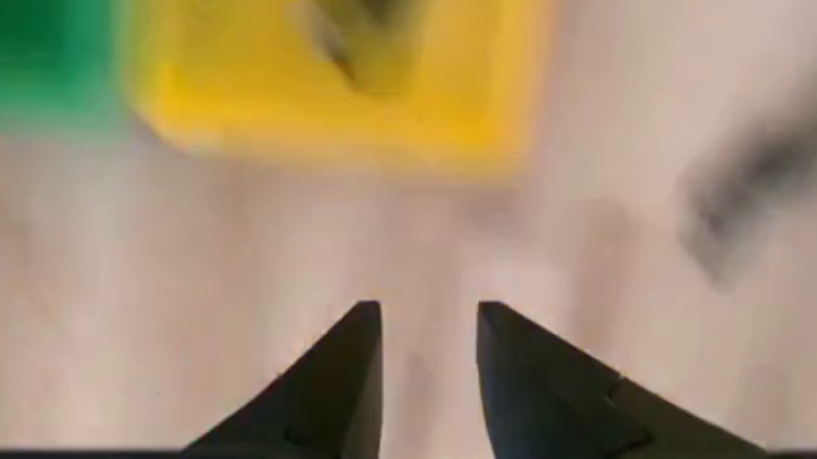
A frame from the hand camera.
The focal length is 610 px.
**Question:** gap between jaw tips and the yellow bin at pixel [337, 21] in cm? Round it.
**Answer:** 15 centimetres

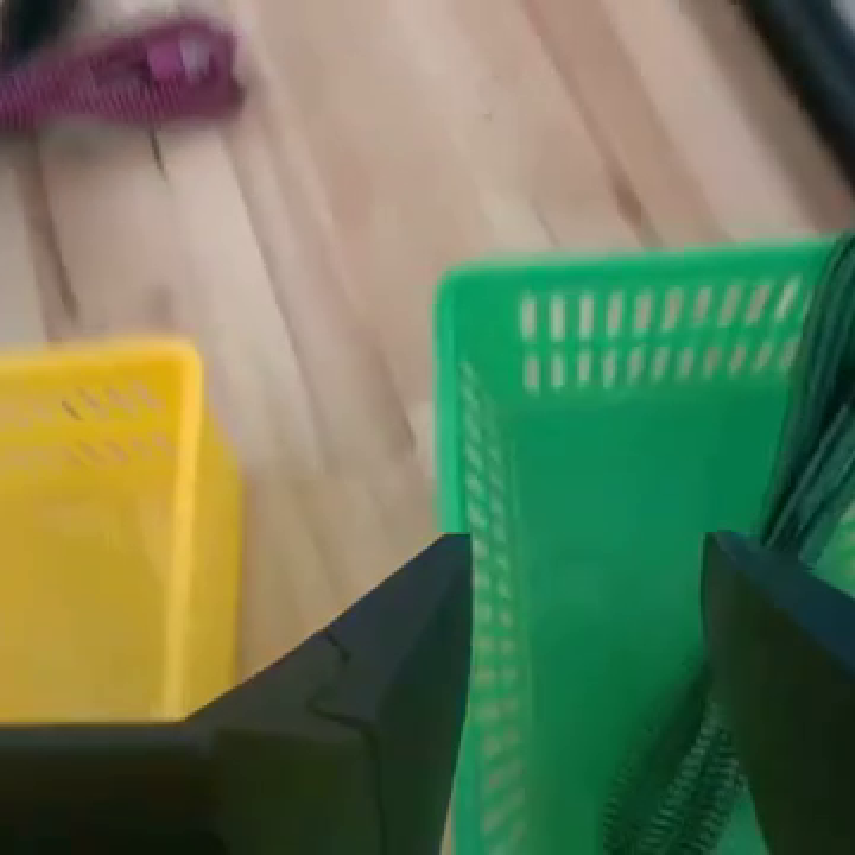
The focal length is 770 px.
**Question:** gap between jaw tips and the green basket at pixel [597, 476] in cm? Round it.
**Answer:** 11 centimetres

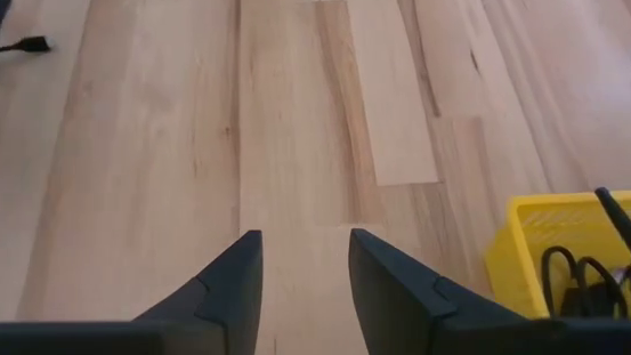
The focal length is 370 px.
**Question:** gap between jaw tips and the yellow plastic basket at pixel [567, 259] in cm? Round it.
**Answer:** 19 centimetres

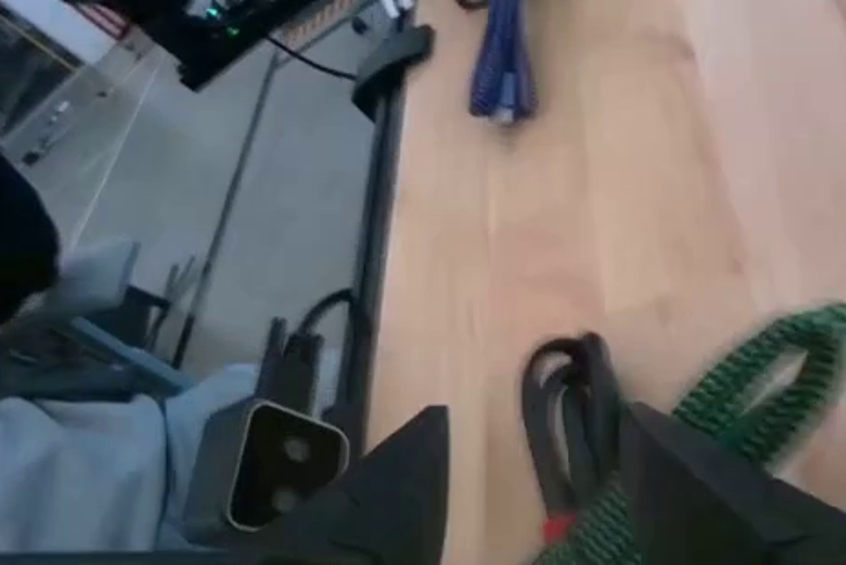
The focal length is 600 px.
**Question:** gap between jaw tips and the black coil at pixel [571, 406] in cm? Round it.
**Answer:** 6 centimetres

